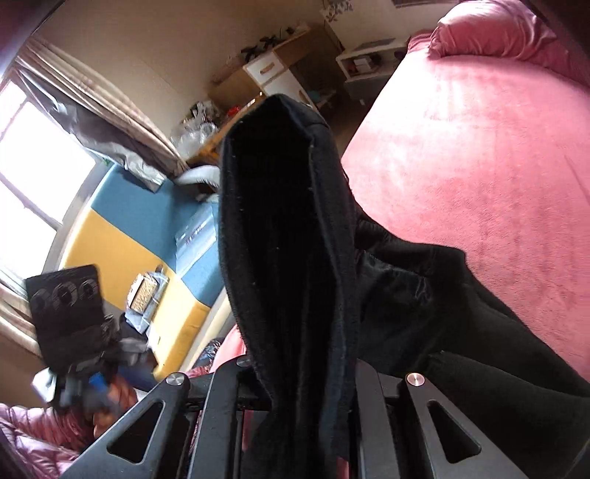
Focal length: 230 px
Query: which one is more distant pixel (221, 81) or pixel (171, 160)
Result: pixel (221, 81)
Query: Depth of pixel (411, 219) from the viewer? I need it in mm. Digits only.
Result: 285
Query: At what distance from the camera does pixel (392, 255) appear? I need it in mm. Digits only.
Result: 256
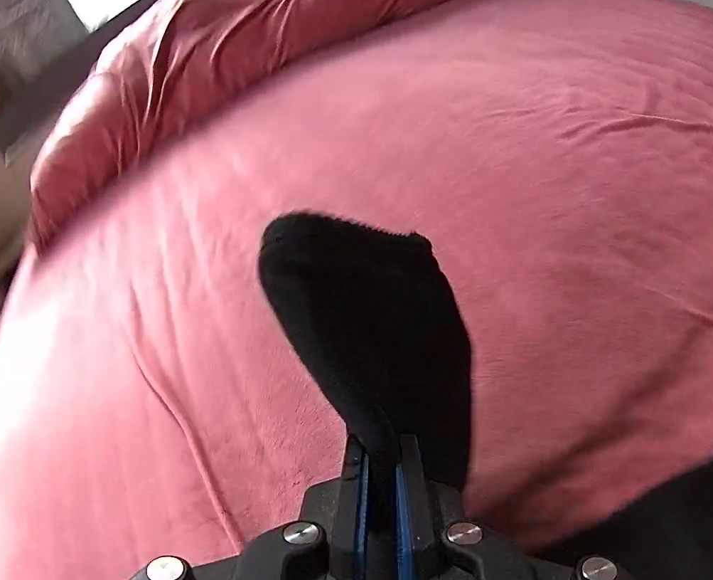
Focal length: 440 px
Query: which one is more distant pixel (674, 161) or pixel (100, 18)
Result: pixel (100, 18)
Query: Depth of pixel (460, 124) from the viewer? I need it in mm. Digits only.
Result: 484
Query: At what distance from the camera does pixel (686, 158) appear? I need it in mm. Digits only.
Result: 326
